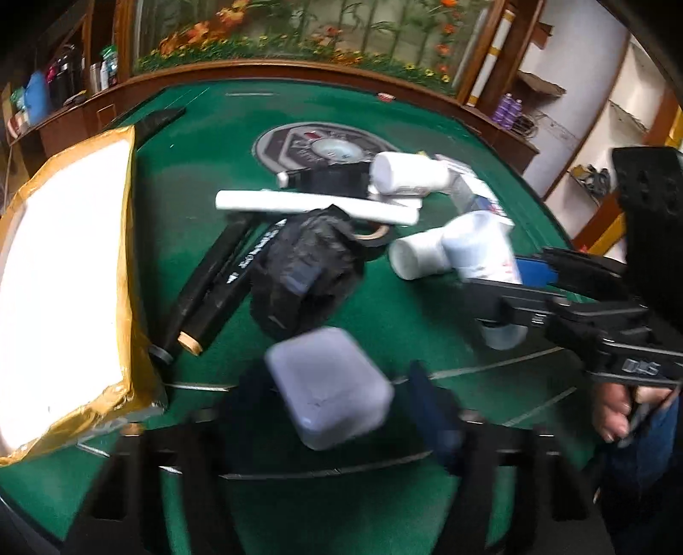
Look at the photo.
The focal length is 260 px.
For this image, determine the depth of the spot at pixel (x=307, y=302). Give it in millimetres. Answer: It's 135 millimetres away.
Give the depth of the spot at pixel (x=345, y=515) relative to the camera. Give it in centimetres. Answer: It's roughly 9.4 centimetres from the lens.
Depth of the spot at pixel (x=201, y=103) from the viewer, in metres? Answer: The spot at pixel (x=201, y=103) sits about 0.330 metres away.
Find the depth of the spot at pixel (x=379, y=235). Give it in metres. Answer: 0.181 metres or so.
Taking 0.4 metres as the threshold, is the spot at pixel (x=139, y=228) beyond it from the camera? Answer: No.
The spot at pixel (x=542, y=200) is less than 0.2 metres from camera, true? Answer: No.
